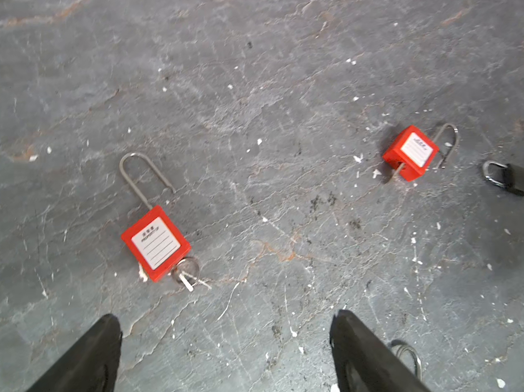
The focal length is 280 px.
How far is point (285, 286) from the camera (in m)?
0.25
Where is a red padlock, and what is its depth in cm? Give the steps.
Pixel: (409, 155)
Endpoints: (413, 125), (429, 165)
Span in the image = sqrt((429 - 413)^2 + (165 - 125)^2) = 43 px
Actual span ≈ 4.4 cm
Distance from the camera = focal length * actual span / span in the image = 280 * 4.4 / 43 = 28.7 cm
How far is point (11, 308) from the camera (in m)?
0.21
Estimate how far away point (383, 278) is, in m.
0.27
